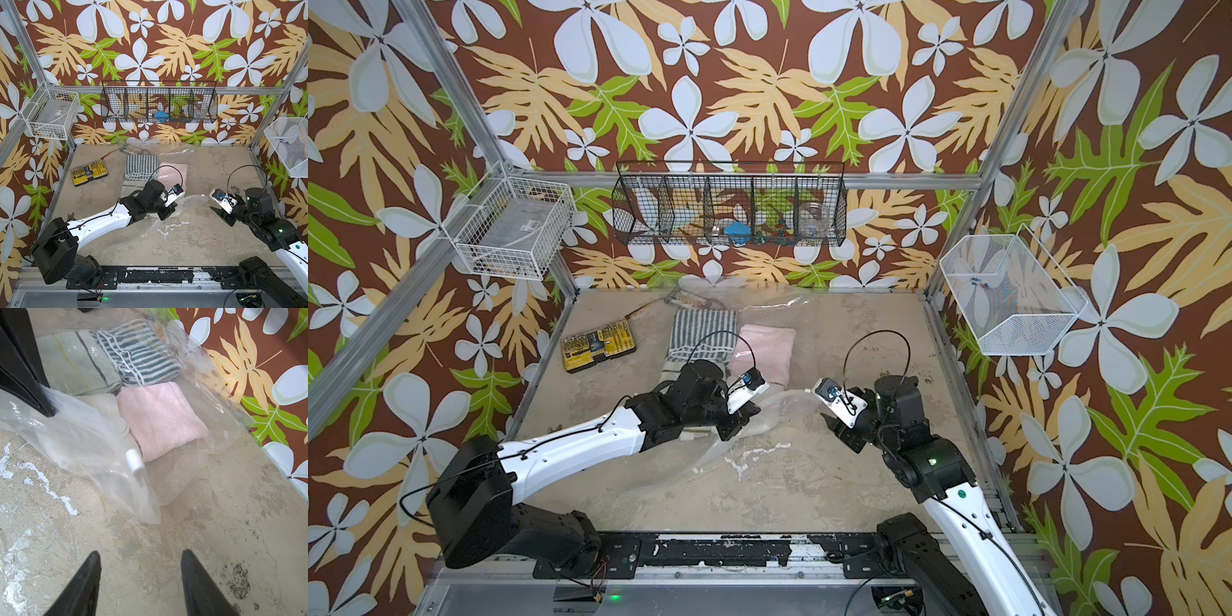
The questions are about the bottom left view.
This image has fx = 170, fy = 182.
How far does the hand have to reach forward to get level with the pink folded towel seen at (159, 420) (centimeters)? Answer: The pink folded towel seen at (159, 420): 31.4cm.
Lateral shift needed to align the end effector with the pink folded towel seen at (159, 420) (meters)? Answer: Maybe 0.037m to the right.
